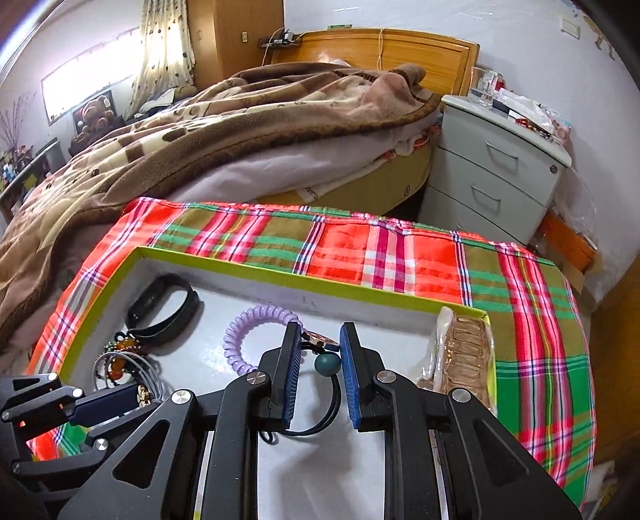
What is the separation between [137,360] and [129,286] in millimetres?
80

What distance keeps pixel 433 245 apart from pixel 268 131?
36.8cm

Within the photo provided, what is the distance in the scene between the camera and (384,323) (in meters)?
0.153

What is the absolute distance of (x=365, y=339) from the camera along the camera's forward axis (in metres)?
0.152

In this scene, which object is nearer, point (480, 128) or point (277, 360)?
point (277, 360)

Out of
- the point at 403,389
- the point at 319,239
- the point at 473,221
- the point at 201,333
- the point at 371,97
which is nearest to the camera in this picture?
the point at 403,389

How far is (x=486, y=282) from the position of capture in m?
0.177

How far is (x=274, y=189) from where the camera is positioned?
0.429m

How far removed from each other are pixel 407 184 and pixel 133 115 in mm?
2177

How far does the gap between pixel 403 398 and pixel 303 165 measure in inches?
16.83

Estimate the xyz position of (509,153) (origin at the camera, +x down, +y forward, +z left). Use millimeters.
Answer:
(-301, 444, -496)

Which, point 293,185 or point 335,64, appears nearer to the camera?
point 293,185

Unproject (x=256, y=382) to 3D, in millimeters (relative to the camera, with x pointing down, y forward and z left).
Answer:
(38, 74, 20)

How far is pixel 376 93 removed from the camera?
21.12 inches

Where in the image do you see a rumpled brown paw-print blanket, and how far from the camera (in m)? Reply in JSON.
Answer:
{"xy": [208, 132], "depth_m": 0.371}

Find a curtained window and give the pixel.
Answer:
(164, 48)

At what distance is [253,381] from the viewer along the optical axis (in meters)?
0.074

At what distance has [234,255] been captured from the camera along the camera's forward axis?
0.650 ft

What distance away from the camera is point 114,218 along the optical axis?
0.968 ft
